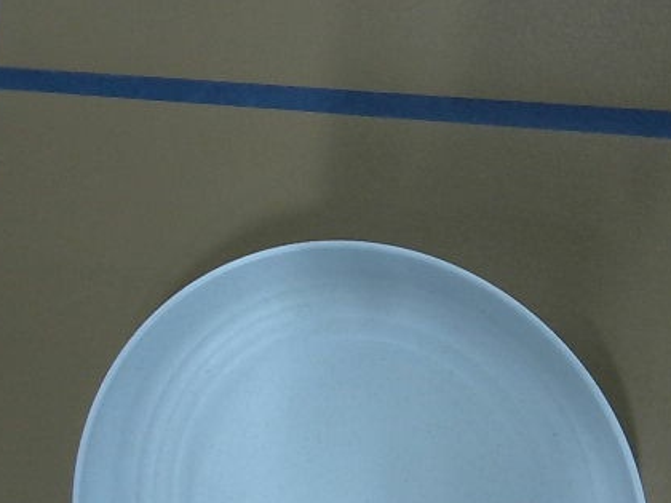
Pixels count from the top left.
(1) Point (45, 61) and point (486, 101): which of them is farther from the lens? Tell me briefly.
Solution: That's point (45, 61).
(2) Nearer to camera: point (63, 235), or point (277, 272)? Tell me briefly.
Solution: point (277, 272)
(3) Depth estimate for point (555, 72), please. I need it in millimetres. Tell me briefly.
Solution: 288 millimeters.
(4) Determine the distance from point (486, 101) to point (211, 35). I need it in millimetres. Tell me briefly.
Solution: Approximately 122 millimeters.
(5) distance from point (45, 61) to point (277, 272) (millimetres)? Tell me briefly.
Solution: Around 151 millimeters.
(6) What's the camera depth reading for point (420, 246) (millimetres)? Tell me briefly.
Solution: About 304 millimeters from the camera.
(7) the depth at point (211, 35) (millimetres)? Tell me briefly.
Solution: I'd estimate 327 millimeters.
